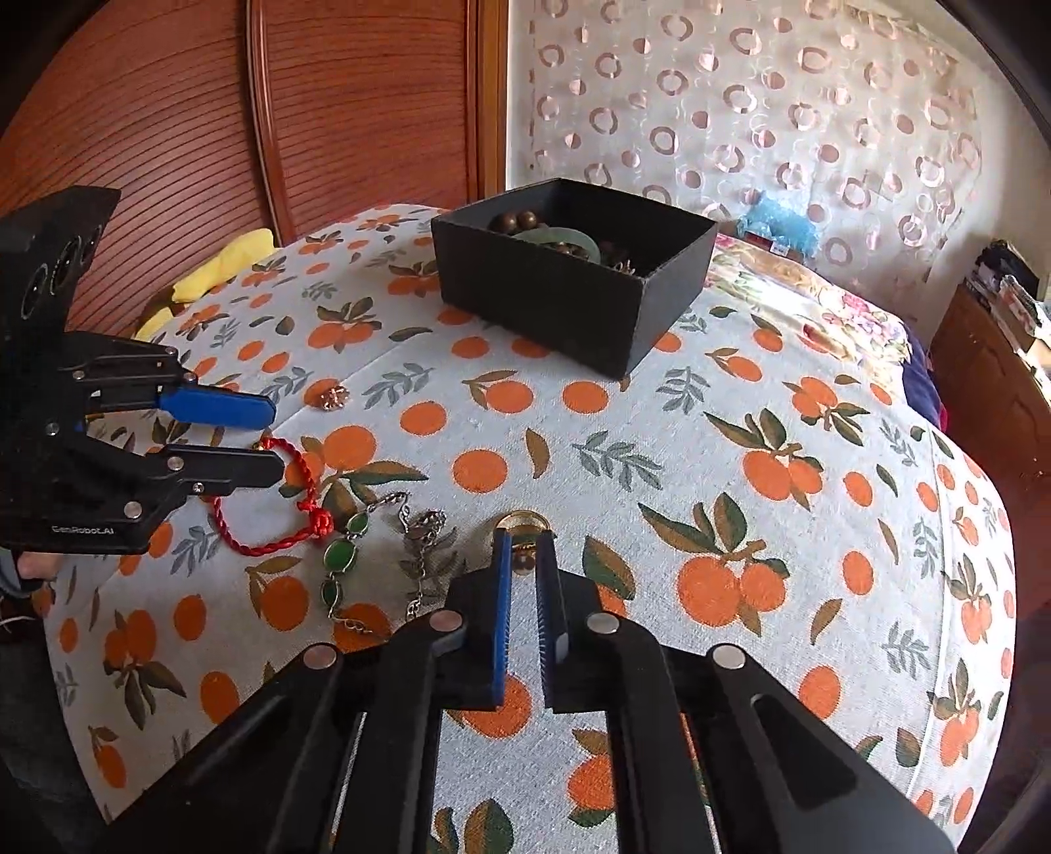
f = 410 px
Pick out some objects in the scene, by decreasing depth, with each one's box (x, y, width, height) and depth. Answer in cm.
- blue plastic package: [738, 193, 80, 65]; 139.4 cm
- yellow cloth: [133, 229, 142, 112]; 48.9 cm
- brown wooden bead: [492, 212, 26, 23]; 23.2 cm
- black box: [432, 178, 286, 201]; 17.1 cm
- green stone silver bracelet: [321, 492, 126, 139]; 14.1 cm
- red braided bracelet: [210, 436, 124, 121]; 13.6 cm

